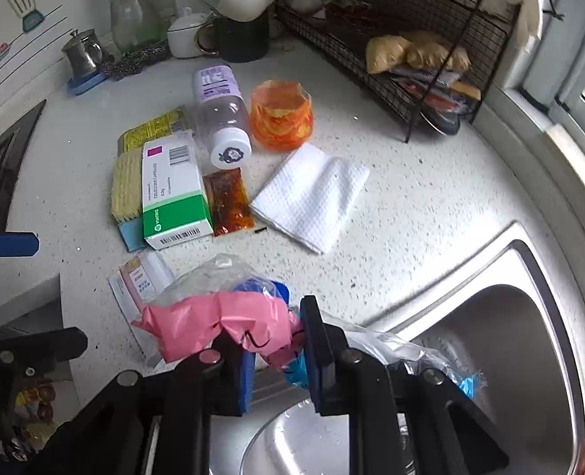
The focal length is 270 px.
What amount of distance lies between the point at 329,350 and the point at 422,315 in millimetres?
159

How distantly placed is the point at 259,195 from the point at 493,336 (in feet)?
1.11

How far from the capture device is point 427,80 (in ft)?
0.82

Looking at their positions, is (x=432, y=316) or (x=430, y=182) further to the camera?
(x=430, y=182)

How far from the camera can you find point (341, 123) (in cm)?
29.4

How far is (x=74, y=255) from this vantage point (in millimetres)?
218

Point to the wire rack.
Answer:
[382,89]

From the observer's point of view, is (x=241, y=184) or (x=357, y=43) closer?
(x=241, y=184)

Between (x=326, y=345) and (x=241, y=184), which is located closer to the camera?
(x=326, y=345)

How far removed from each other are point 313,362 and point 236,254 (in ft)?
0.52

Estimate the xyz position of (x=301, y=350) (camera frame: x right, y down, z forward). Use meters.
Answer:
(0.004, 0.042, 0.094)

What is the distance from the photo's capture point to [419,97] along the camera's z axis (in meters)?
0.24

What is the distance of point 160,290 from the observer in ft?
0.67

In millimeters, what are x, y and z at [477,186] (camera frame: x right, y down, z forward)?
(218, -58, 259)

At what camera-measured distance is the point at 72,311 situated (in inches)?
7.59

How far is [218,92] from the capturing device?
22.2cm

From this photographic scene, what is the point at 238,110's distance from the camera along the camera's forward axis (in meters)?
0.23

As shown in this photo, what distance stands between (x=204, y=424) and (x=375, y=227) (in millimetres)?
215
